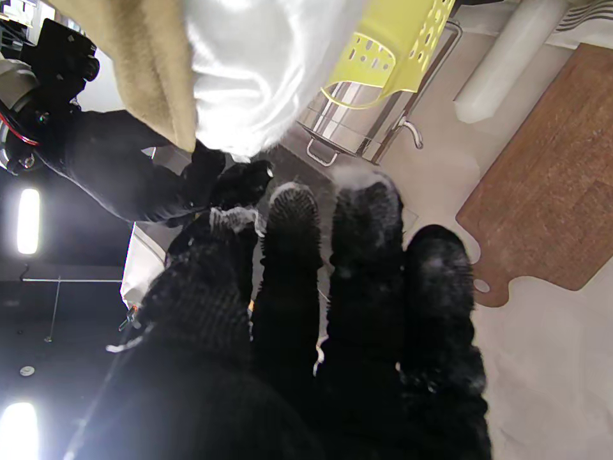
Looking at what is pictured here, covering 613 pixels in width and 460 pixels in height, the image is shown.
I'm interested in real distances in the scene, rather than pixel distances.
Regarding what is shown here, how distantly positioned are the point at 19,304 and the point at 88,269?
634 mm

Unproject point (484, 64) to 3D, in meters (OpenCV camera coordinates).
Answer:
(0.234, -0.217, 0.493)

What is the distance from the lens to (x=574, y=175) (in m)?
0.424

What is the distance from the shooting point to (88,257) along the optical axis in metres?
3.223

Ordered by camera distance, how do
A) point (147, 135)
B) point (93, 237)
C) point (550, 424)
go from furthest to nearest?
1. point (93, 237)
2. point (550, 424)
3. point (147, 135)

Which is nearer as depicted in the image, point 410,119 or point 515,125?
point 515,125

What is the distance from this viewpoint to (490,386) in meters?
0.463

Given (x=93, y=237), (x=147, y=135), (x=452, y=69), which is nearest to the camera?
(x=147, y=135)

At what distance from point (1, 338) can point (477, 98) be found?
3.474 m

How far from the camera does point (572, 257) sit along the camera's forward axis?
1.380 ft

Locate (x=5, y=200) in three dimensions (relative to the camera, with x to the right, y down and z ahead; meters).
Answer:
(-2.651, -0.260, 2.823)

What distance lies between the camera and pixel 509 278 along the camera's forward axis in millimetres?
457

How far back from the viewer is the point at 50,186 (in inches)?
126.72

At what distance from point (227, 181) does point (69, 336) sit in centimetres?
346.8

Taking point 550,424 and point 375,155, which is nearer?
point 550,424

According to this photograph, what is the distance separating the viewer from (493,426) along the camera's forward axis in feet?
1.503

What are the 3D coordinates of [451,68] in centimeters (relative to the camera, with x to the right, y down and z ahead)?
(20.6, -23.2, 53.4)

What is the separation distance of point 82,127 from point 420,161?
454 mm

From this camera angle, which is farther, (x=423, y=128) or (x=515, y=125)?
(x=423, y=128)

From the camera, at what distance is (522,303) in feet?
1.466

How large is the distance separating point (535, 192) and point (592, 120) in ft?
0.298

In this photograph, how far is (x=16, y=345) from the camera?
8.374 ft

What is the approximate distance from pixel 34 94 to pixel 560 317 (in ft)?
1.822
